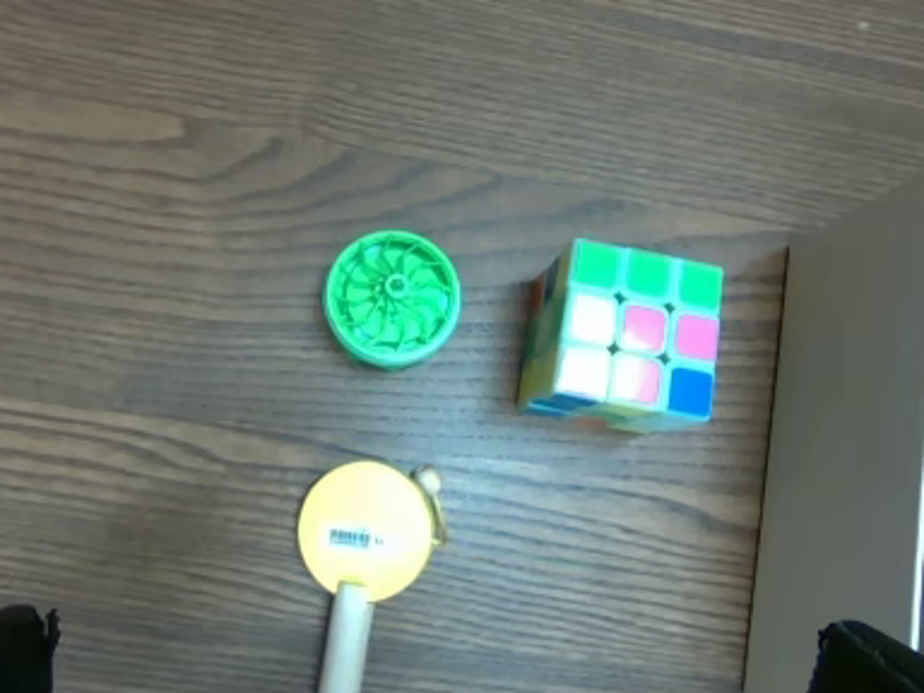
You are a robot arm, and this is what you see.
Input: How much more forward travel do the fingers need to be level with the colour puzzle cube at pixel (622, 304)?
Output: Approx. 18.2 centimetres.
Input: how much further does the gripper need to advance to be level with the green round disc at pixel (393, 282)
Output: About 20.9 centimetres along the axis.
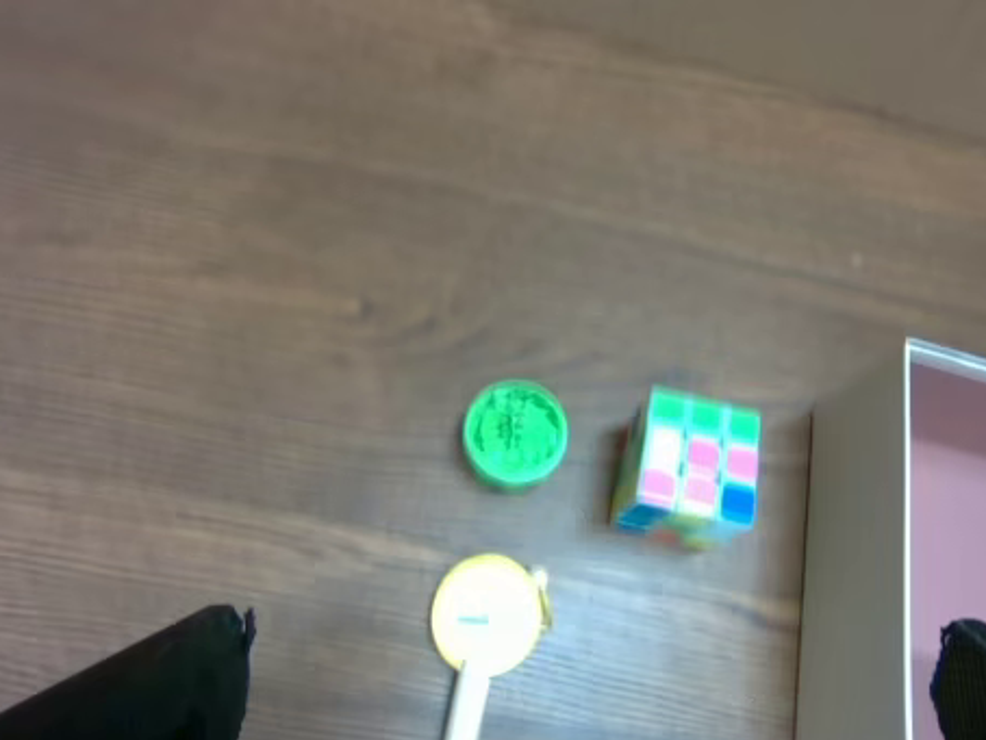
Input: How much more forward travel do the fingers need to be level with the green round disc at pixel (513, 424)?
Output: Approx. 23.6 centimetres.
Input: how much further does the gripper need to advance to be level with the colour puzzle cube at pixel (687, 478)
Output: About 20.1 centimetres along the axis.
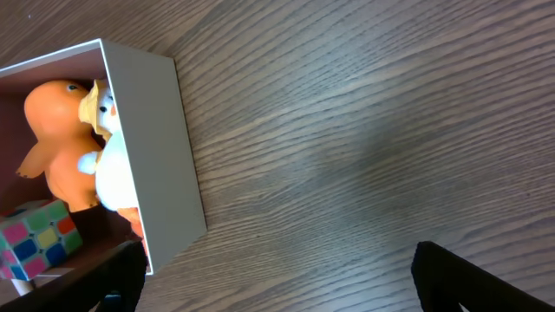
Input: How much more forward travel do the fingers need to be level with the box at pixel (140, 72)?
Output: Approx. 17.7 centimetres.
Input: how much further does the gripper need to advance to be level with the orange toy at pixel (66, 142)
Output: About 18.6 centimetres along the axis.
